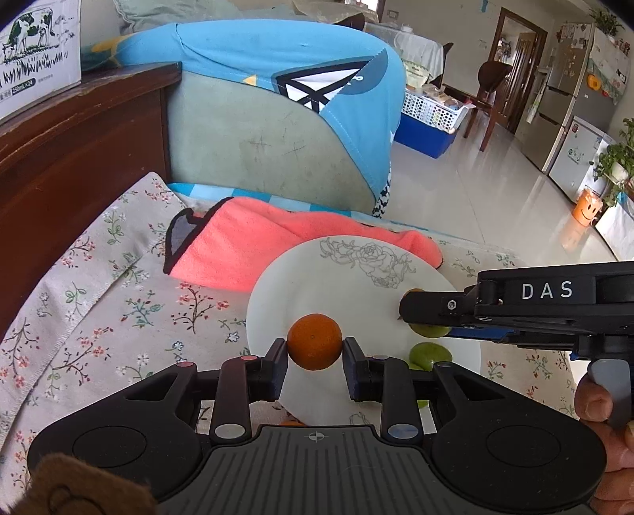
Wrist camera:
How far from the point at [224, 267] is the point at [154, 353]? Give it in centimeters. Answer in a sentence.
The segment joining the point at [154, 353] and the point at [224, 267] has a length of 10.0 centimeters.
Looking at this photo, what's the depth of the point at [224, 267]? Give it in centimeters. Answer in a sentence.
Looking through the camera, the point at [224, 267] is about 26.1 centimeters away.
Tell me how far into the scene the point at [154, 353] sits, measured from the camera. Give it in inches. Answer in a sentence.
The point at [154, 353] has a depth from the camera of 8.0 inches.
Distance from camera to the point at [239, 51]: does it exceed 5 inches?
Yes
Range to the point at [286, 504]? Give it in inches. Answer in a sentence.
The point at [286, 504] lies at roughly 1.6 inches from the camera.
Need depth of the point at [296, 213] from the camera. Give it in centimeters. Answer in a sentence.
The point at [296, 213] sits 32.6 centimeters from the camera.
